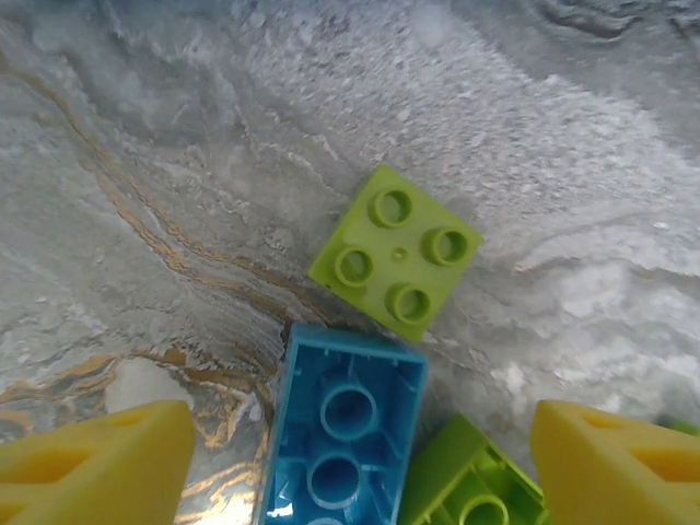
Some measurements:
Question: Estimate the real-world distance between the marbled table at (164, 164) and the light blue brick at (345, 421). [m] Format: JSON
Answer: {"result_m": 0.078}

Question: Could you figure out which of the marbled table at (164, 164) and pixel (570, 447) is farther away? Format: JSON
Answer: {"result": "marbled table at (164, 164)"}

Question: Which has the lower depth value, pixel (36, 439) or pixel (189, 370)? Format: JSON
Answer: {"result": "pixel (36, 439)"}

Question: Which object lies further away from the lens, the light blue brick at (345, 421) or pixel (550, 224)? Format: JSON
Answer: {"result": "pixel (550, 224)"}

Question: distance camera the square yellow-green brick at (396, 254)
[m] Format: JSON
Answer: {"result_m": 0.101}

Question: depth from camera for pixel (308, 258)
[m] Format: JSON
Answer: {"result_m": 0.117}

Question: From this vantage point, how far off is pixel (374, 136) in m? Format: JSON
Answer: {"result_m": 0.118}

